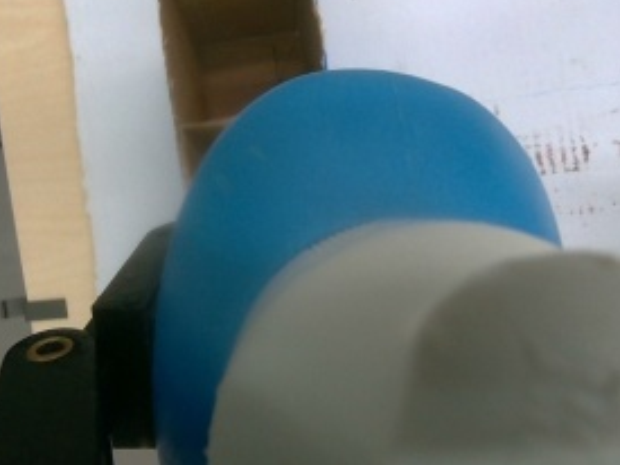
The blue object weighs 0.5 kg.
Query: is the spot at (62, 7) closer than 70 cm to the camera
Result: Yes.
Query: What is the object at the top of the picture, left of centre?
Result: It is an open brown cardboard box.
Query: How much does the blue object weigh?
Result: The blue object weighs 0.5 kg.
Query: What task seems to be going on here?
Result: Possibly moving the blue object to the box.
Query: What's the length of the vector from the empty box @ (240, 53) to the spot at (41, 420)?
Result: About 43.9 cm.
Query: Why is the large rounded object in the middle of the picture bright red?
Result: It isn't red; it's blue.
